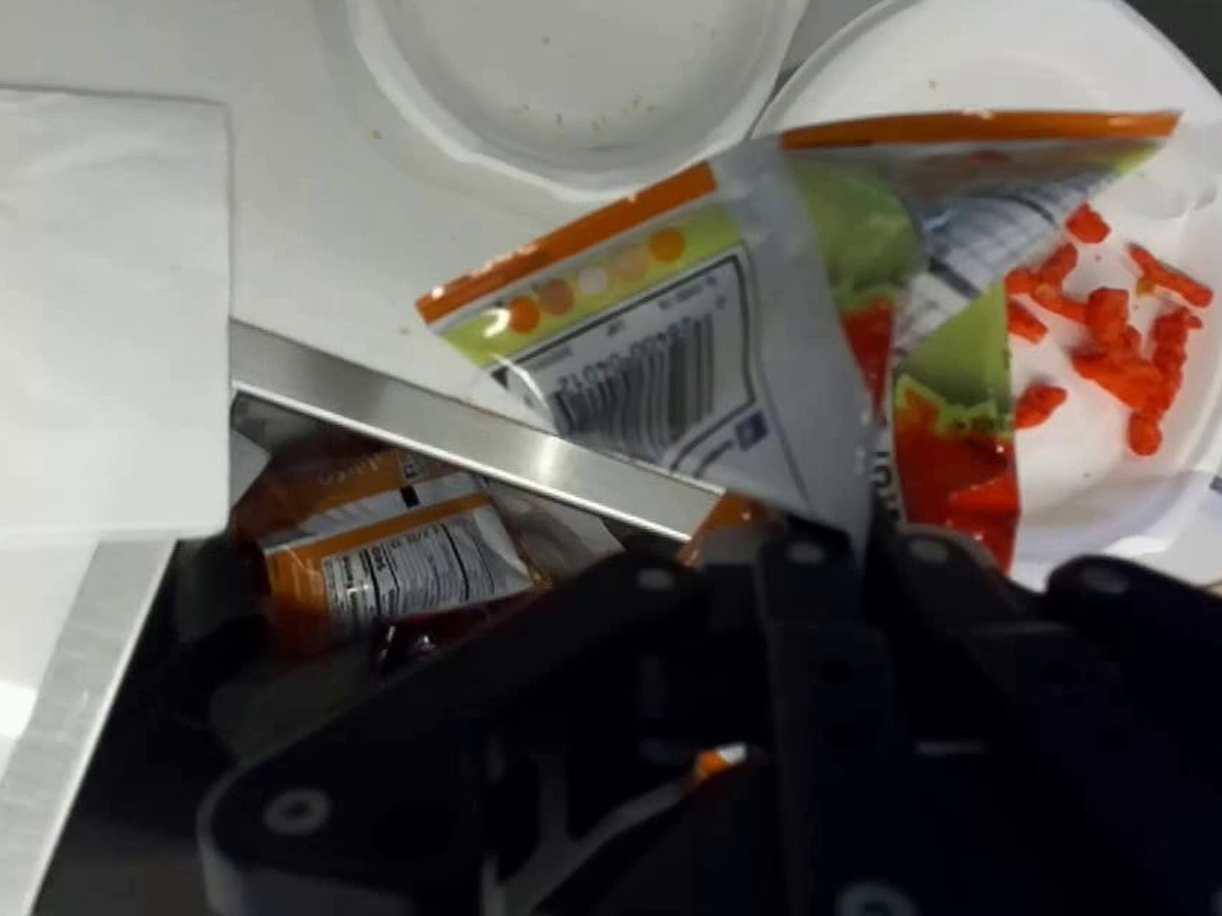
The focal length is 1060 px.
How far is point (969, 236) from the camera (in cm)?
15.0
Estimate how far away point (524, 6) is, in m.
0.324
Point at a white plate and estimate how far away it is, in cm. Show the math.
Pixel: (576, 5)
Edges: (355, 36), (789, 36)
Span in pixels = 789 - 355 = 434 px
True span ≈ 13.5 cm
Distance = focal length · true span / span in pixels = 1060 · 13.5 / 434 = 33.0 cm
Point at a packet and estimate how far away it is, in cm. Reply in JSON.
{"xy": [697, 326], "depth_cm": 14.9}
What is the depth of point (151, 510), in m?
0.290
